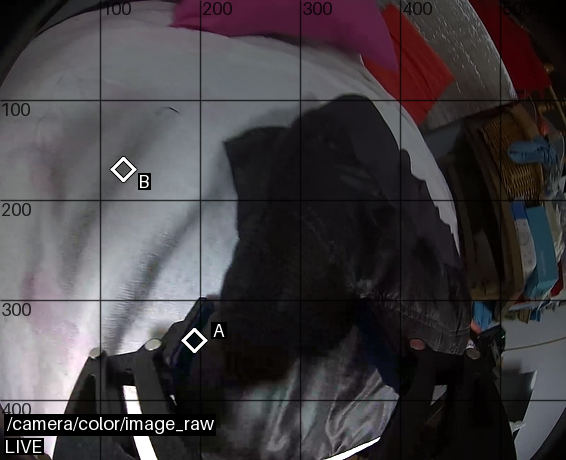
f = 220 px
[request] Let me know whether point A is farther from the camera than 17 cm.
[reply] No
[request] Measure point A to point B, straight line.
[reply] 11.3 cm
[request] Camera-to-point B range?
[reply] 10.7 cm
